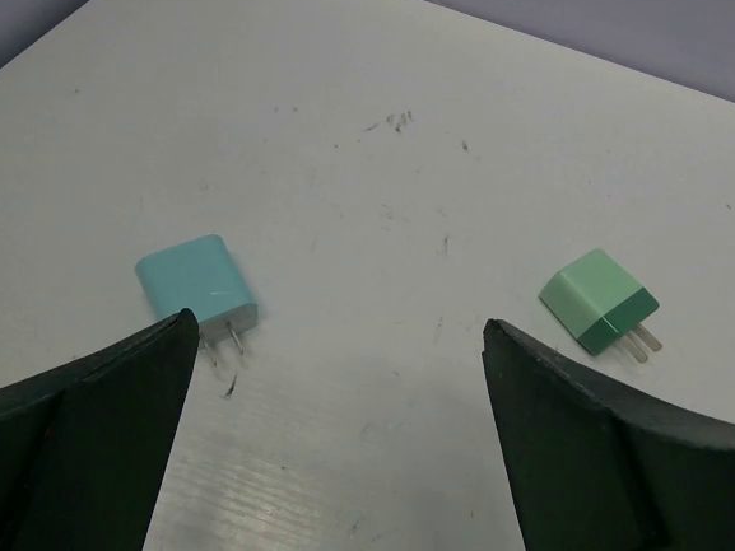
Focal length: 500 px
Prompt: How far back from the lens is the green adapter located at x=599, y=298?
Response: approx. 0.257m

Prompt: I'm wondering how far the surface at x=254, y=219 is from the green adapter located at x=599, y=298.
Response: approx. 0.188m

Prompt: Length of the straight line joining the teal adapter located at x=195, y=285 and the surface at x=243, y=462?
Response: approx. 0.079m

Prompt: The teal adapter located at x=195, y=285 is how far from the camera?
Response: approx. 0.223m

